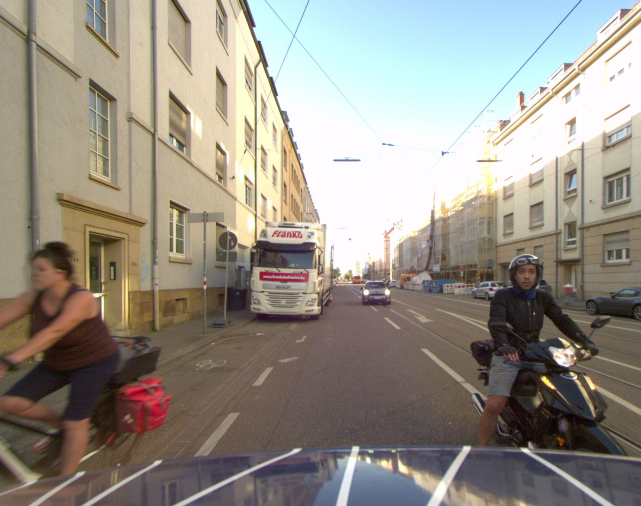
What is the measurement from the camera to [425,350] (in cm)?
704

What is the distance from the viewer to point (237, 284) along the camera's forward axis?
16.8m

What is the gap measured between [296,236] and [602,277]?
17576mm

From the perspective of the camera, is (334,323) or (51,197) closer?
(51,197)

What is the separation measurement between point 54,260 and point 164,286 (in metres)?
3.80

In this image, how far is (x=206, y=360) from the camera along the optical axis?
22.6ft

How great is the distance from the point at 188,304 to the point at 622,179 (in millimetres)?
24387

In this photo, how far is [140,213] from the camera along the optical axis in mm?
9297

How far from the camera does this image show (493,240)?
99.0ft

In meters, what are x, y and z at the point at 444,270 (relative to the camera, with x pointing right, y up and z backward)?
(15.75, -2.18, -39.58)

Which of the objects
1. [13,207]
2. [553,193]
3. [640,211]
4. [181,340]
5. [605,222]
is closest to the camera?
[13,207]

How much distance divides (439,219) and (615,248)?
26.4 m

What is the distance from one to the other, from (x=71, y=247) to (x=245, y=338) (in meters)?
4.27

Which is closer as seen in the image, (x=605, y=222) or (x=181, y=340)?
(x=181, y=340)

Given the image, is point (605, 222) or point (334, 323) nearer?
point (334, 323)

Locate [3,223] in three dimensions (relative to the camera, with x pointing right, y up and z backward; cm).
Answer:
(-487, 42, -578)

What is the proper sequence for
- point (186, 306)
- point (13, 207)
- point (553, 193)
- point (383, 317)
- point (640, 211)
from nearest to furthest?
point (13, 207)
point (186, 306)
point (383, 317)
point (640, 211)
point (553, 193)

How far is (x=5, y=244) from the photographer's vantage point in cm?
578

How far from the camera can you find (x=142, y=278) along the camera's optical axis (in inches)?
364

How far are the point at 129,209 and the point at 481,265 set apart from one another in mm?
32252

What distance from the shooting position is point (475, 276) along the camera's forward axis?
33886mm

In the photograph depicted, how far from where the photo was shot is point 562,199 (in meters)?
20.7

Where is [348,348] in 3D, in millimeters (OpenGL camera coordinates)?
(704, -2312, -7744)
